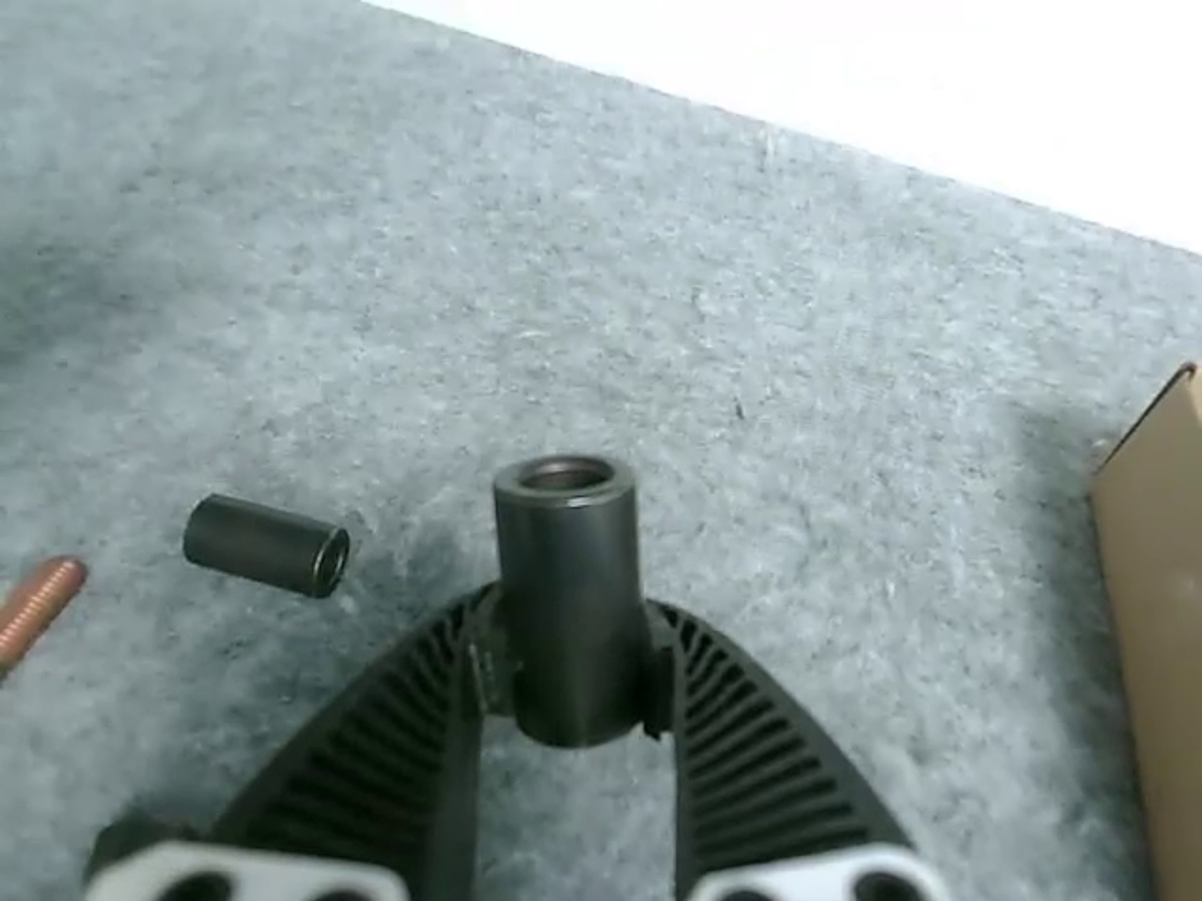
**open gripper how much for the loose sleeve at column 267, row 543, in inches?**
0.7 in.

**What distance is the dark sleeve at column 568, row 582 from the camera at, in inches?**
4.2 in.

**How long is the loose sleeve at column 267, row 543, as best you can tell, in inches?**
1.4 in.

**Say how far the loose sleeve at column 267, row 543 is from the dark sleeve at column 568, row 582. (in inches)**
4.6 in.

